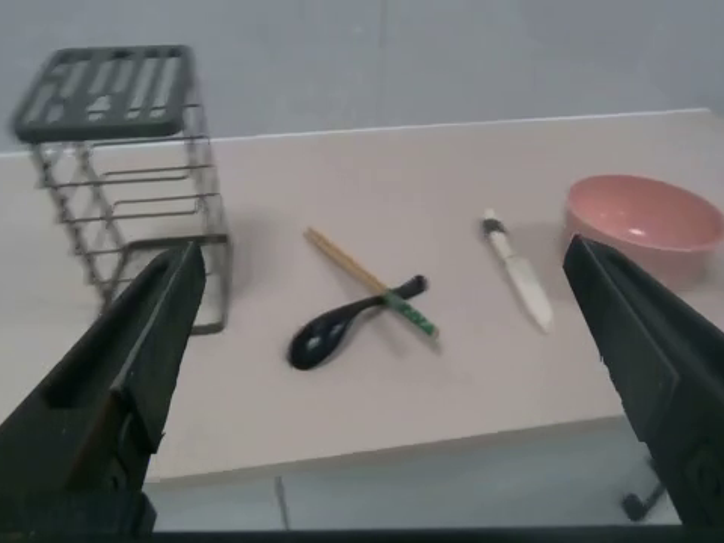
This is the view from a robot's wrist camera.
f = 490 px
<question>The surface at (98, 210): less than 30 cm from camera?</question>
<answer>No.</answer>
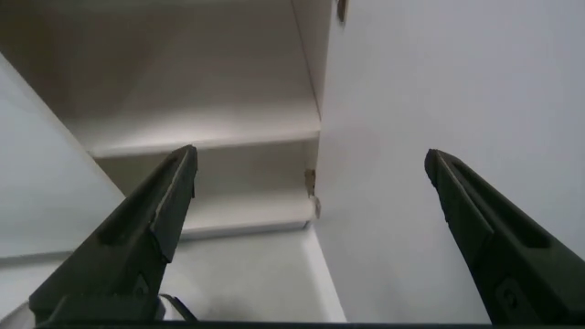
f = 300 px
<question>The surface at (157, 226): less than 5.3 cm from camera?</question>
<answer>No.</answer>
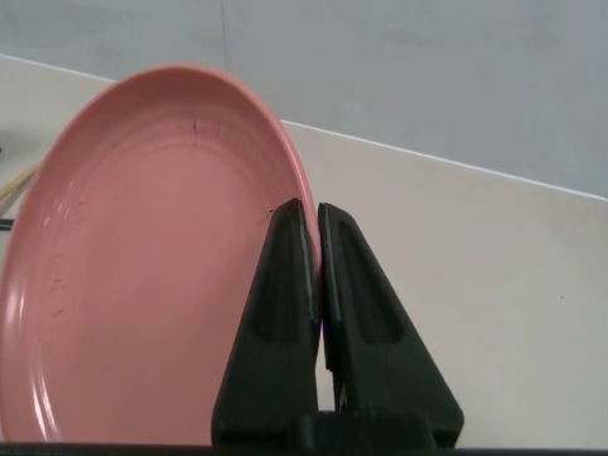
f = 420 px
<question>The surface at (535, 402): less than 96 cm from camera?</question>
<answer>Yes.</answer>
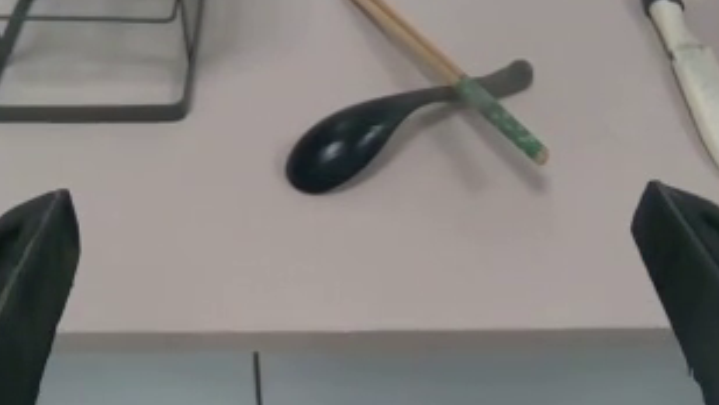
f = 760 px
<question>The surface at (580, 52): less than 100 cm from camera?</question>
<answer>Yes.</answer>
